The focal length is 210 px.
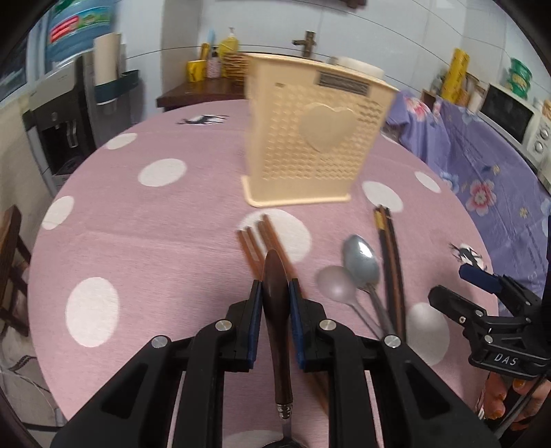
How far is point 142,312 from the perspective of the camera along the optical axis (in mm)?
138

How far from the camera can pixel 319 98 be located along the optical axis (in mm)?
147

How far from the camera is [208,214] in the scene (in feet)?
0.707

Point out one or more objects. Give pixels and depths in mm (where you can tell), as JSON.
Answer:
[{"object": "spoon", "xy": [277, 310], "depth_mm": 109}, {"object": "water dispenser", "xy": [65, 114]}, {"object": "cream perforated utensil holder", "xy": [310, 145], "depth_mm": 185}]

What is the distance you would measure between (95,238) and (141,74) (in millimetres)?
741

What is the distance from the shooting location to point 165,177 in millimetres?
249

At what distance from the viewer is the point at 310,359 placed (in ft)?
0.207

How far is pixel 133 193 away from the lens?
223mm

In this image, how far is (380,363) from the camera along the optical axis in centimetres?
5.7

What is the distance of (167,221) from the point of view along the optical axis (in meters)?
0.202

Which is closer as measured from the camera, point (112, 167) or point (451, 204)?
point (112, 167)

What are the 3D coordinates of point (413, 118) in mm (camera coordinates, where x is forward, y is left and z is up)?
(569, -503, 413)

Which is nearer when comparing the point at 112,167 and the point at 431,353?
the point at 431,353

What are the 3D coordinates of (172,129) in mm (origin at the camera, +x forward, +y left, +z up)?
(351, 207, 205)

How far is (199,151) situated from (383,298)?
1.040 ft

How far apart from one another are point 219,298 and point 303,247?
93mm

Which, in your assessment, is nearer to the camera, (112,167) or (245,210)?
(245,210)

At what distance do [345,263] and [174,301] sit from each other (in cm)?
15.6
